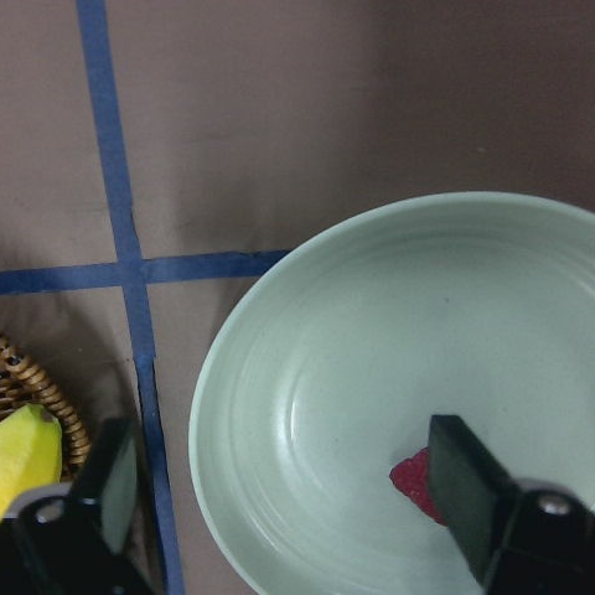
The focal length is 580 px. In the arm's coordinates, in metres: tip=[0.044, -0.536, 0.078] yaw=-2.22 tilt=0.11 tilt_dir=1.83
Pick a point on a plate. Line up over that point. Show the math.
Plate: at (471, 304)
Going straight down, the gripper lands at: (285, 344)
Offset right in the image ≈ 0.070 m
Offset up in the image ≈ 0.015 m
Image right, in the arm's axes = (cos(yaw), sin(yaw)) = (cos(-2.22), sin(-2.22)) = (-0.605, -0.797)
Image up, in the arm's axes = (-sin(yaw), cos(yaw)) = (0.797, -0.605)
Move = offset right × image right + offset up × image up = 0.070 × (-0.605, -0.797) + 0.015 × (0.797, -0.605) = (-0.030, -0.065) m
Target = tip + move = (0.044, -0.536) + (-0.030, -0.065) = (0.014, -0.601) m
Length of the move = √((-0.030)² + (-0.065)²) = 0.072 m
Already lined up (within 0.02 m)? 0.072 ≥ 0.02, so no
